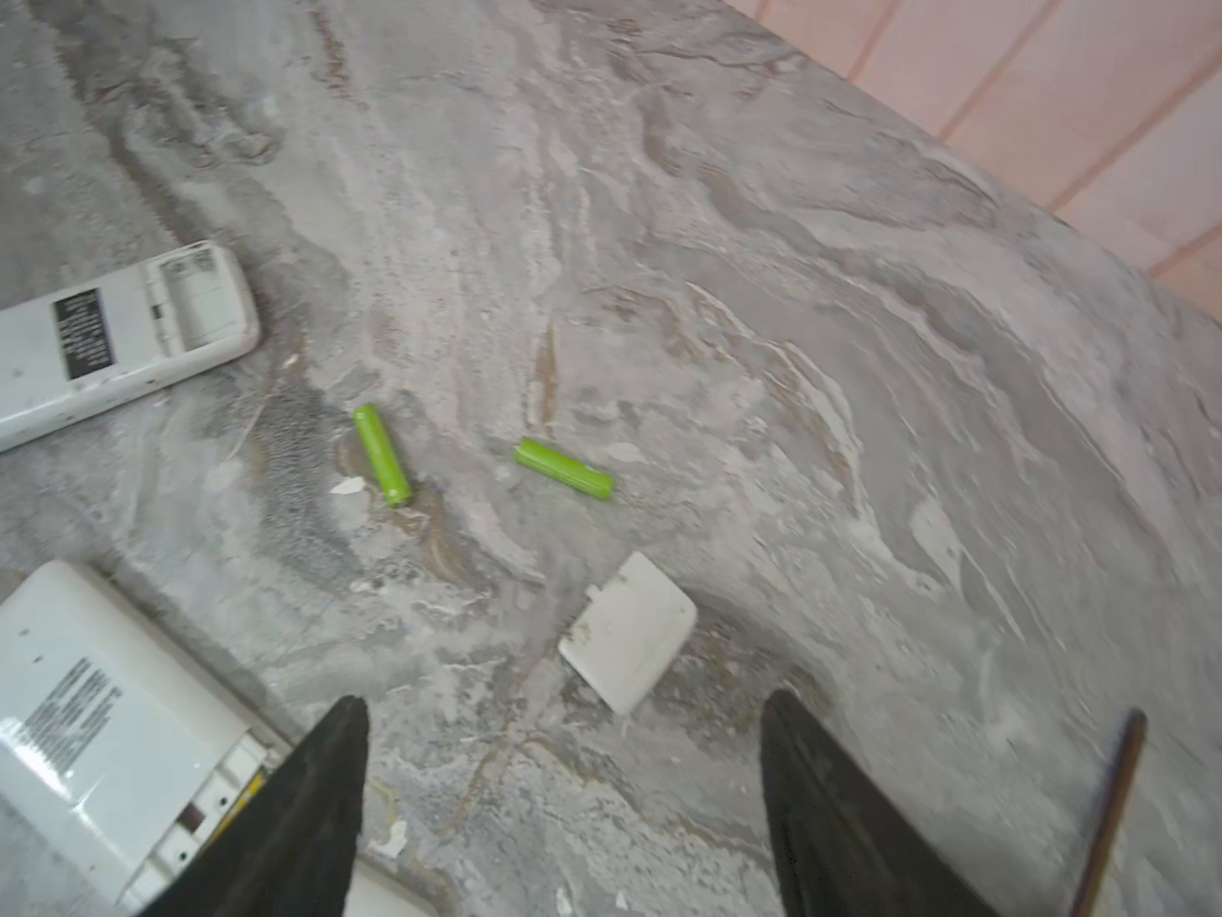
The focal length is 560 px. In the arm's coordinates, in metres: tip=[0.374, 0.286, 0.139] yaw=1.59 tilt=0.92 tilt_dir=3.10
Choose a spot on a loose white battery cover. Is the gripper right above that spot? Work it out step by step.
Loose white battery cover: pixel (629, 630)
Where the gripper would land: (528, 706)
Gap right in the image ≈ 0.037 m
Gap up in the image ≈ 0.024 m
Image right, in the arm's axes = (cos(yaw), sin(yaw)) = (cos(1.59), sin(1.59)) = (-0.019, 1.000)
Image up, in the arm's axes = (-sin(yaw), cos(yaw)) = (-1.000, -0.019)
Move = gap right × image right + gap up × image up = 0.037 × (-0.019, 1.000) + 0.024 × (-1.000, -0.019) = (-0.025, 0.037) m
New position = tip + move = (0.374, 0.286) + (-0.025, 0.037) = (0.349, 0.323) m
Length of the move = √((-0.025)² + 0.037²) = 0.045 m
Lined up (within 0.02 m)? 0.045 ≥ 0.02, so no
